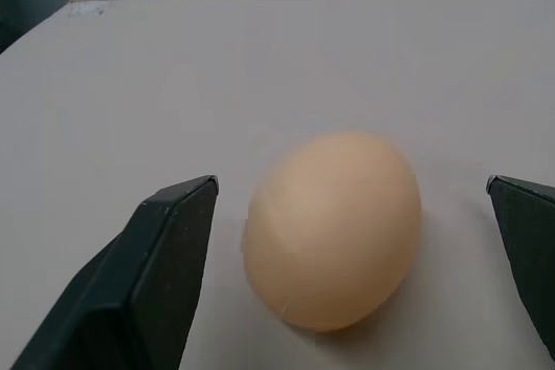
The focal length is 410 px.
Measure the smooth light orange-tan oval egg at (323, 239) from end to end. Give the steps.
Real span: about 4.7 cm
Endpoints: (262, 300), (403, 160)
Span in pixels = sqrt((403 - 262)^2 + (300 - 160)^2) = 199 px
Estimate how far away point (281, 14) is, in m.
0.215
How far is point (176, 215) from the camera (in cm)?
7.5
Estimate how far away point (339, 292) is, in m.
0.087
